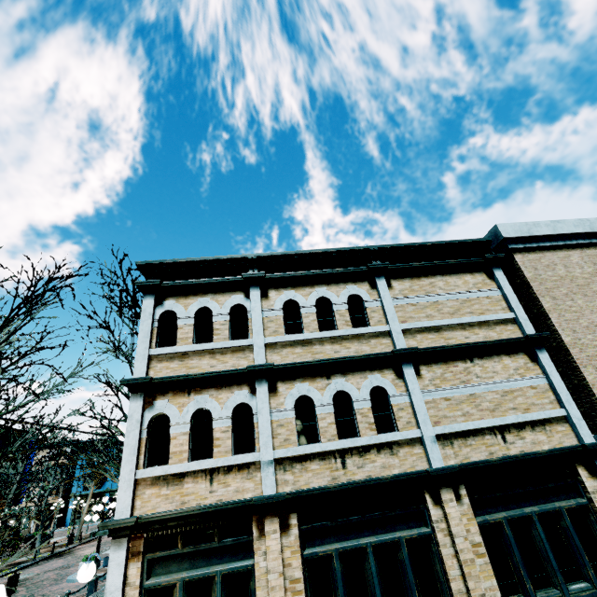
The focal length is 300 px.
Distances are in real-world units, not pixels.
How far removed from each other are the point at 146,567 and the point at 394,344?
7440mm

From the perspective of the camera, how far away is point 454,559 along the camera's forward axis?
622 centimetres

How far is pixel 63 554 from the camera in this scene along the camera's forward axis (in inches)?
950

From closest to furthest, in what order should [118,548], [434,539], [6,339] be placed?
[118,548] < [434,539] < [6,339]

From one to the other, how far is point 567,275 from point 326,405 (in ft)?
31.0

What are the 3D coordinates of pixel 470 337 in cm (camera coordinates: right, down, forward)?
(503, 113, 873)

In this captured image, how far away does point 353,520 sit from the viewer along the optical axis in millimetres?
6547

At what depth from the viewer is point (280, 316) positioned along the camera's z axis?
8.67 metres

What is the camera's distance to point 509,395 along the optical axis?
7.97 metres

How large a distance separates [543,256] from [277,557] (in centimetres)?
1204

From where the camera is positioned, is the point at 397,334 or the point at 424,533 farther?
the point at 397,334

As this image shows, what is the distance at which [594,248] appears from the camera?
10805 millimetres

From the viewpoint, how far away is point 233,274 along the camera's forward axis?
9.24m

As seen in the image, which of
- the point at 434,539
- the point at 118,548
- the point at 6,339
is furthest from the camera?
the point at 6,339

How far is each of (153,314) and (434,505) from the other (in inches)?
331

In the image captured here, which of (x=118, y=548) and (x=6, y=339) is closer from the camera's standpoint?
(x=118, y=548)

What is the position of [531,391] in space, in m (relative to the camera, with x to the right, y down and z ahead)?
(6.28, 2.50, 8.05)

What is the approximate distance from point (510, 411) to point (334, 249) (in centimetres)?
651

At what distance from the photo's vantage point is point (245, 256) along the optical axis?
30.0 ft

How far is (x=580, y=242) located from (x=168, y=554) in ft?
50.8

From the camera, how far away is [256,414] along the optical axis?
733 cm

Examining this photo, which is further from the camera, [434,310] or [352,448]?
[434,310]

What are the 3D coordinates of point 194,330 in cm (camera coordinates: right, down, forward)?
(-295, 91, 845)
